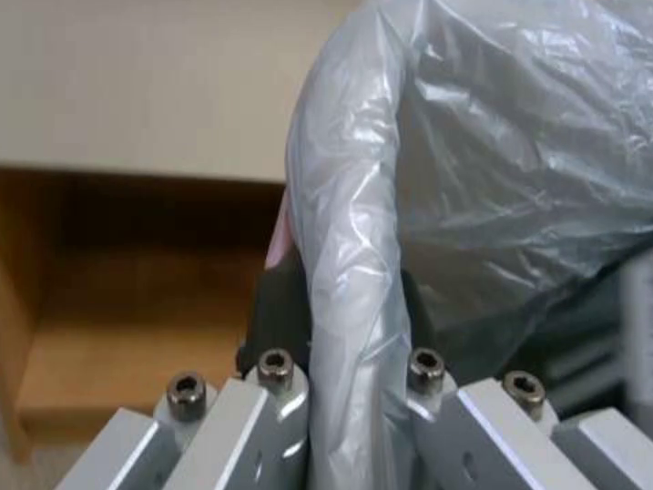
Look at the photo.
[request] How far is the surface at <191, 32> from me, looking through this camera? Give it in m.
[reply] Depth: 0.275 m.
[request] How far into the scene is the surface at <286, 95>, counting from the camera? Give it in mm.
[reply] Roughly 312 mm.
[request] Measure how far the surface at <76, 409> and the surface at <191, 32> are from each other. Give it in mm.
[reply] Just about 306 mm.
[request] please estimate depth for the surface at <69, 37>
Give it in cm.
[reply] I'd estimate 25.8 cm.
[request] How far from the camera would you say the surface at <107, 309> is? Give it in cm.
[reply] 49.2 cm or so.
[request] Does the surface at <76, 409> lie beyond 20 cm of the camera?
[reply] yes
